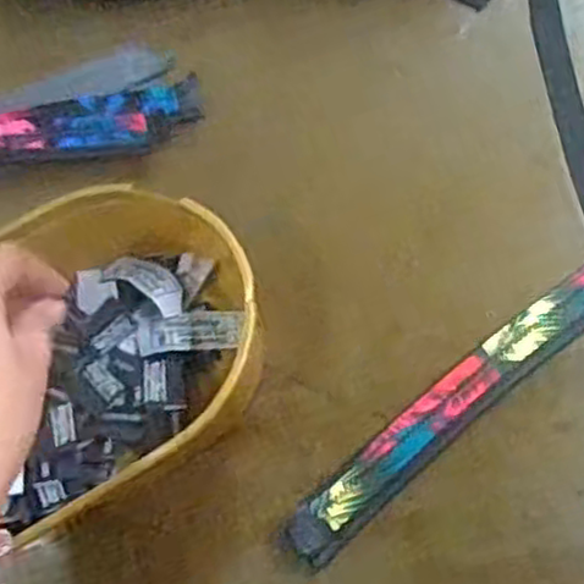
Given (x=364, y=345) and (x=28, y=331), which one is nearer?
(x=28, y=331)

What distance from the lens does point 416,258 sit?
1.421 feet

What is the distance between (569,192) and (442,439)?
0.489 ft

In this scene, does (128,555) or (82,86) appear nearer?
(128,555)

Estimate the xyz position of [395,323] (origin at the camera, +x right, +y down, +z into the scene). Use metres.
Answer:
(0.054, 0.016, 0.423)

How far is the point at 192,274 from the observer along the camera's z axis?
423 millimetres

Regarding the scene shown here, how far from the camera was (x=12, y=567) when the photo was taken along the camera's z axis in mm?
398

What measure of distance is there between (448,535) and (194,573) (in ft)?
0.381

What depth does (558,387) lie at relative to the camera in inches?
15.22

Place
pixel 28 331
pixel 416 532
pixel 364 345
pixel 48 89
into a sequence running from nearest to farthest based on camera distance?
pixel 28 331 < pixel 416 532 < pixel 364 345 < pixel 48 89

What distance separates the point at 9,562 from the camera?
398mm

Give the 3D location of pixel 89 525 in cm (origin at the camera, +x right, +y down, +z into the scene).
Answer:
(-8.9, 10.6, 40.0)

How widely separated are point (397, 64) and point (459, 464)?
228 mm

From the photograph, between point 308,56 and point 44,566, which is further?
point 308,56

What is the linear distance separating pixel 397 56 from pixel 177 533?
27.8 cm

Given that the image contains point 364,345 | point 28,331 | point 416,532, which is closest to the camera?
point 28,331

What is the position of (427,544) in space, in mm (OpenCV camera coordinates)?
(62, 115, 374)

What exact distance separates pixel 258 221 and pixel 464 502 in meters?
0.181

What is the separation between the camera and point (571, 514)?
1.204 ft

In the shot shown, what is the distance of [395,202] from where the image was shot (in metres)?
0.446

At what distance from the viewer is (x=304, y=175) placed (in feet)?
1.499

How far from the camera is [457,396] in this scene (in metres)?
0.388

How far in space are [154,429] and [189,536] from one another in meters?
0.052
